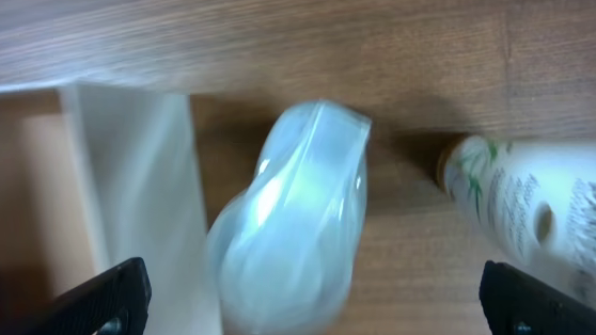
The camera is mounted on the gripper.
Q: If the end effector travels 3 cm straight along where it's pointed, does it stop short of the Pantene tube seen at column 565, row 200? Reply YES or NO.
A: NO.
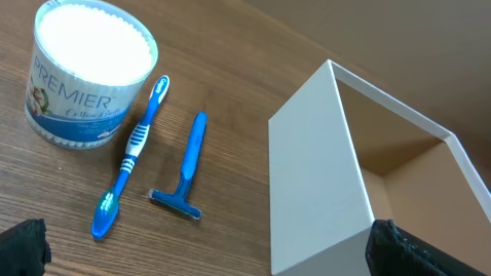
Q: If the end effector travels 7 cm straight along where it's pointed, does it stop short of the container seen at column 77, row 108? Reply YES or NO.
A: YES.
